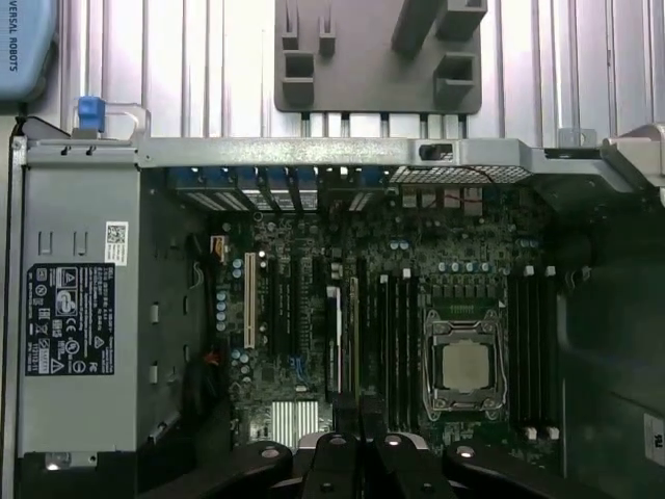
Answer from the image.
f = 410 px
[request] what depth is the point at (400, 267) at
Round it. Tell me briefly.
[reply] Looks like 39 centimeters.
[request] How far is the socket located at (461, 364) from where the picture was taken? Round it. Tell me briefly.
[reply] 38 centimeters or so.
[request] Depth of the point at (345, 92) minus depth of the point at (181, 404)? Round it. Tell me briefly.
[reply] It's 10 centimeters deeper.
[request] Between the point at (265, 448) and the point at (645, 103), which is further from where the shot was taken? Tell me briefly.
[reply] The point at (645, 103) is farther.
